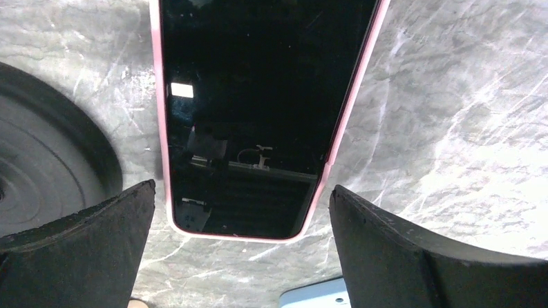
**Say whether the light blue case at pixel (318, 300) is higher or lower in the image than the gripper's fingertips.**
Lower.

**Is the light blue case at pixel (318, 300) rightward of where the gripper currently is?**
Yes.

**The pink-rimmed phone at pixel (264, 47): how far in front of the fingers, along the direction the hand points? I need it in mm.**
12mm.

